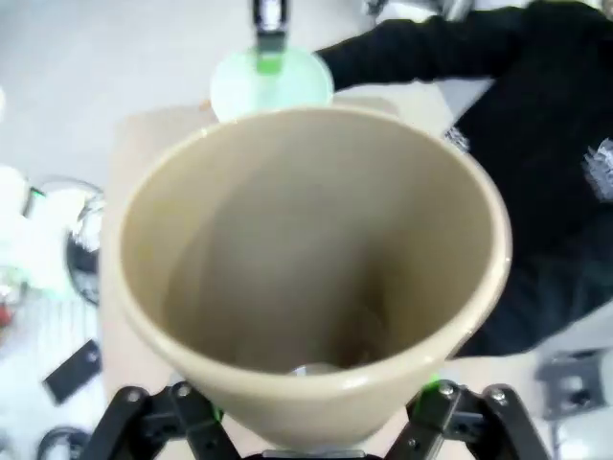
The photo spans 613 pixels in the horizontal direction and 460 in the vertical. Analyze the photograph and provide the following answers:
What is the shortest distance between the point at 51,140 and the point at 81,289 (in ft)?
4.97

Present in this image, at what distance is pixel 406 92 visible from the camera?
2054 mm

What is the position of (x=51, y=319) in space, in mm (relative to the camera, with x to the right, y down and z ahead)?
(-511, 159, 535)

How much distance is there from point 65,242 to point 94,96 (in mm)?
1608

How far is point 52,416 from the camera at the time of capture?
45.7 centimetres

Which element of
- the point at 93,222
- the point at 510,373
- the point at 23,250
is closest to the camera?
the point at 23,250

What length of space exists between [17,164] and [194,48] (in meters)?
1.30

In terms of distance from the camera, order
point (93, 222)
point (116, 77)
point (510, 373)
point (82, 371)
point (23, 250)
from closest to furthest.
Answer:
point (23, 250) < point (82, 371) < point (93, 222) < point (510, 373) < point (116, 77)

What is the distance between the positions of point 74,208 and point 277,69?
538mm

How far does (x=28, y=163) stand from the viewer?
1422 mm

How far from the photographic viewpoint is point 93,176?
4.833 feet

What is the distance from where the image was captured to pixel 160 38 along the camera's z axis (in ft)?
6.27

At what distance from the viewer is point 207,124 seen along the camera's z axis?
0.61 metres

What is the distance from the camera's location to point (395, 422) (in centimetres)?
45.1

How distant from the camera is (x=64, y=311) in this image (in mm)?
548

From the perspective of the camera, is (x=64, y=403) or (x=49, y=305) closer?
(x=64, y=403)

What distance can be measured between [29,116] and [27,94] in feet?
0.82

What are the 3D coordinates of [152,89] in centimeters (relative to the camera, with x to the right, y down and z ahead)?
(-91.2, -85.8, 173.2)

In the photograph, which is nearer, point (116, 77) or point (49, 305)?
point (49, 305)

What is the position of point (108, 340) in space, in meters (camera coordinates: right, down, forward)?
(-0.290, 0.146, 0.425)

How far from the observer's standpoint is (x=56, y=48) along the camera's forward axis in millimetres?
1777

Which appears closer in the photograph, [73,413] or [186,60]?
[73,413]

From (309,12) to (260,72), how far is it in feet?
8.03
